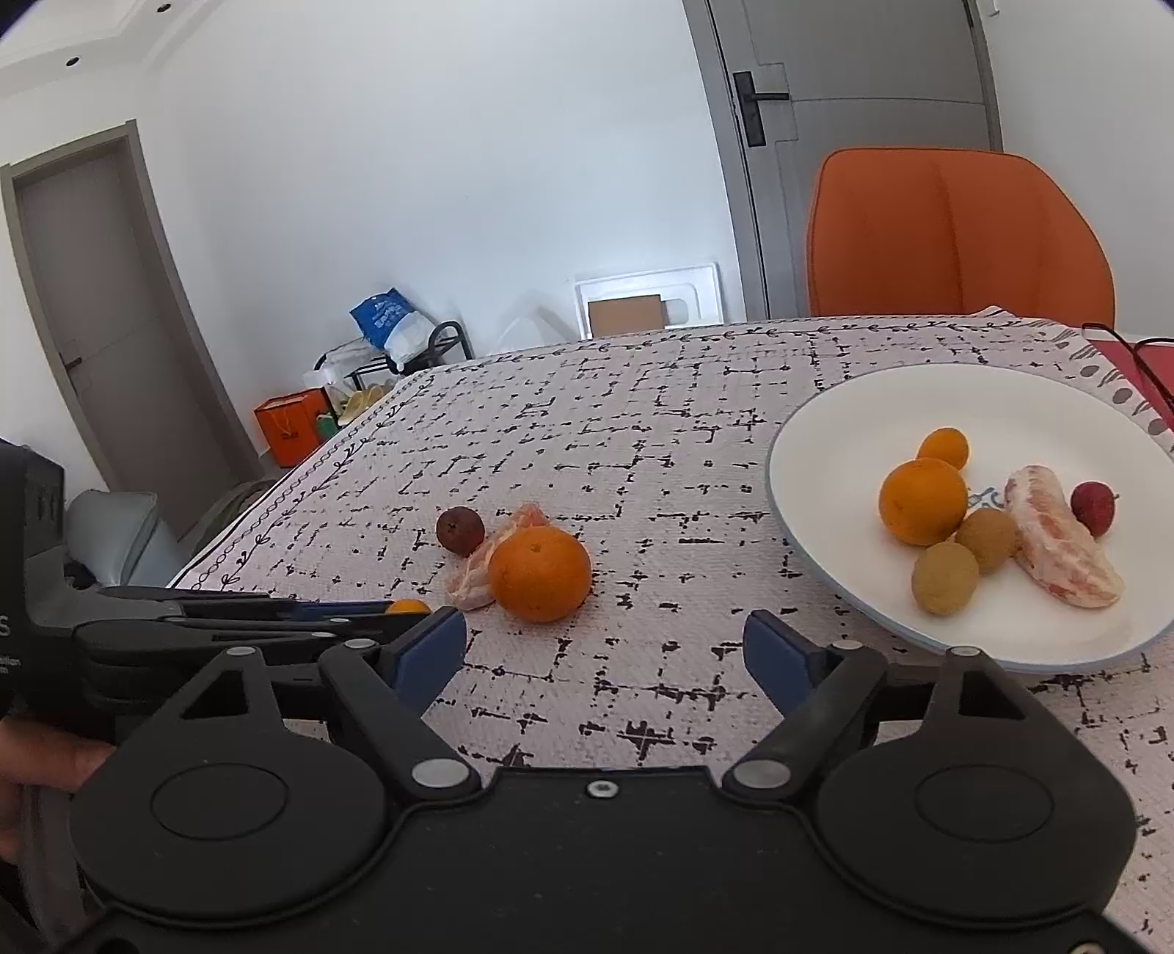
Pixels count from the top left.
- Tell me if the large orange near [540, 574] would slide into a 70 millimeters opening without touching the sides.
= yes
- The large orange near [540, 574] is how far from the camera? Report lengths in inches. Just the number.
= 8.6
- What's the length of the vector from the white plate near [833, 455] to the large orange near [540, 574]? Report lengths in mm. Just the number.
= 147
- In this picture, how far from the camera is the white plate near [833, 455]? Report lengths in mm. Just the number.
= 246
